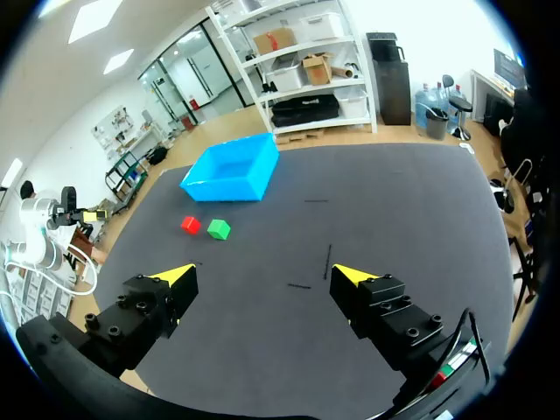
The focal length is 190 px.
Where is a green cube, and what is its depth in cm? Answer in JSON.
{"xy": [219, 228], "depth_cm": 35.7}
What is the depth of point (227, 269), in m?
0.32
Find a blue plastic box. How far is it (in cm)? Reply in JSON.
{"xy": [230, 167], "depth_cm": 54.5}
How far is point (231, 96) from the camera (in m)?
3.31
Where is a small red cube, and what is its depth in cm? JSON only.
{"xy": [191, 225], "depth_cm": 40.5}
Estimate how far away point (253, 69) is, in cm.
260.9
